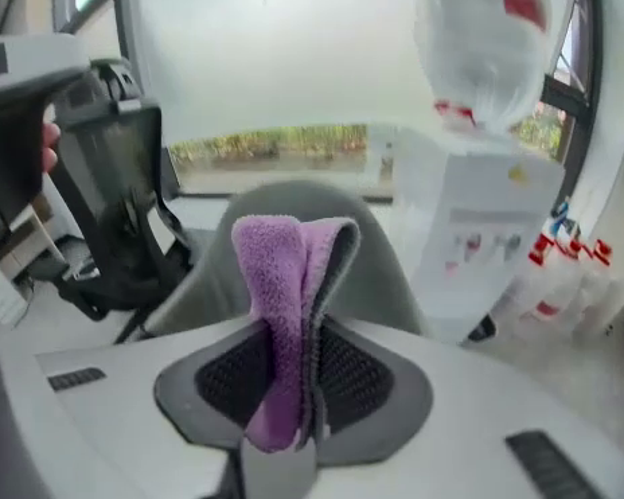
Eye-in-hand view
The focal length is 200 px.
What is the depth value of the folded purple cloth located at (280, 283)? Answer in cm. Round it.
10
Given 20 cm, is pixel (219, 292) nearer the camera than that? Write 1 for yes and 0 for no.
0
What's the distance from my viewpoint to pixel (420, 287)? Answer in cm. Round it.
44
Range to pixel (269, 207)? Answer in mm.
306
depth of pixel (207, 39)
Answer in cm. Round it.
58
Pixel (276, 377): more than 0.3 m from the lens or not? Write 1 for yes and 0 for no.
0
